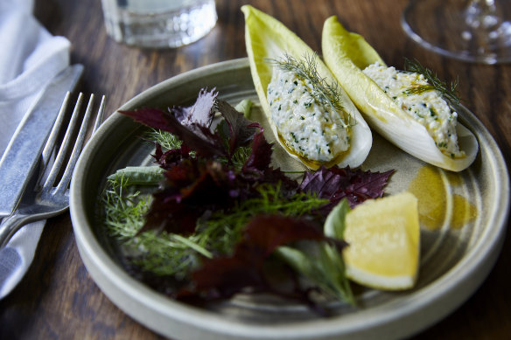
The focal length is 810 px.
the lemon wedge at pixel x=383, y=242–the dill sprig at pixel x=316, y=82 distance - 14.6 cm
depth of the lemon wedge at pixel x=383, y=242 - 39.7 cm
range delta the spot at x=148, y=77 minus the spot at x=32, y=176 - 13.4 cm
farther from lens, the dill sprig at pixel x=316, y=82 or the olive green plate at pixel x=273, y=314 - the dill sprig
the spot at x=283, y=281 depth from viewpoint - 41.0 cm
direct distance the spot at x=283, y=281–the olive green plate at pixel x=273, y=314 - 2.1 cm
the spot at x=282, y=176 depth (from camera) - 46.7 cm
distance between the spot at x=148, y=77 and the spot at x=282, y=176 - 20.4 cm
